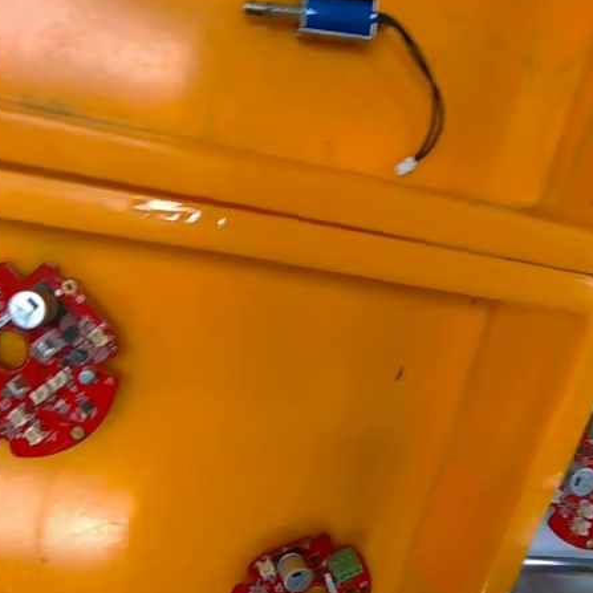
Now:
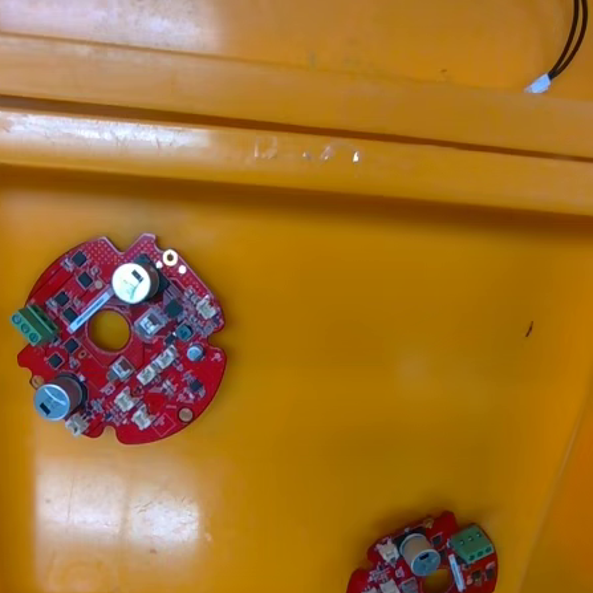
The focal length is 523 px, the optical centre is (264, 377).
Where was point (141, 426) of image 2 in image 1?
[33, 441]
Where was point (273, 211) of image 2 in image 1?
[169, 252]
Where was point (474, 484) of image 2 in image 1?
[349, 510]
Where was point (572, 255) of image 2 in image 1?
[435, 311]
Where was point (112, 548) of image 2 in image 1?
[3, 556]
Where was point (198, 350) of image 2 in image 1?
[90, 374]
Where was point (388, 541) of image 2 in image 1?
[266, 559]
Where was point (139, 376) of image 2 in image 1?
[33, 394]
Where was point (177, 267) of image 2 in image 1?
[75, 296]
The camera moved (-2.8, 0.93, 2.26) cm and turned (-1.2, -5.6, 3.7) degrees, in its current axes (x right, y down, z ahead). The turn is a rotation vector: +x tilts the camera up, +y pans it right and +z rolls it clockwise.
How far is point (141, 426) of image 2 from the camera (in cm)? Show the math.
In image 1: (33, 441)
Lens distortion: small
Corrected for the turn = (33, 441) rotated by (1.2, 5.6, -3.7) degrees = (96, 440)
Disparity in x = 96 - 141 = -45 px
Pixels from centre = 96 - 264 = -168 px
Depth = (focal length * move right - pixels from centre * move ahead) / disparity = (523 * (-2.8) - (-168) * 2.26) / (-45) = (-1464.4 - (-379.68)) / (-45) = -1084.72 / (-45) = 24.1 cm
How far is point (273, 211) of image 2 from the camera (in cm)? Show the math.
In image 1: (169, 252)
Lens distortion: small
Corrected for the turn = (169, 252) rotated by (1.2, 5.6, -3.7) degrees = (213, 247)
Disparity in x = 213 - 273 = -60 px
Pixels from centre = 213 - 264 = -51 px
Depth = (focal length * move right - pixels from centre * move ahead) / disparity = (523 * (-2.8) - (-51) * 2.26) / (-60) = (-1464.4 - (-115.26)) / (-60) = -1349.14 / (-60) = 22.5 cm
